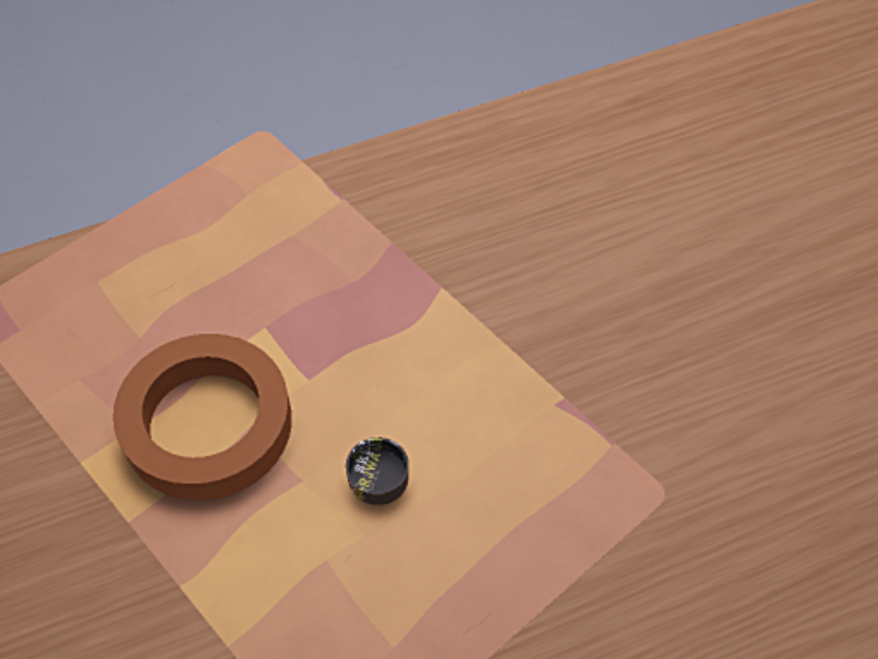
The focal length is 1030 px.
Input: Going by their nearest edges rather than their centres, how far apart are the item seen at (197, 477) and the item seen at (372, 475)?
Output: ~4.6 cm
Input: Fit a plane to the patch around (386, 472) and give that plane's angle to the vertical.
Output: ~90 degrees
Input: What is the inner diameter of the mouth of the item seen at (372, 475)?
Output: ~3.7 cm
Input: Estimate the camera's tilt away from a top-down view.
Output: ~35 degrees
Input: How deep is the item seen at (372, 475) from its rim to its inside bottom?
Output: ~1.4 cm
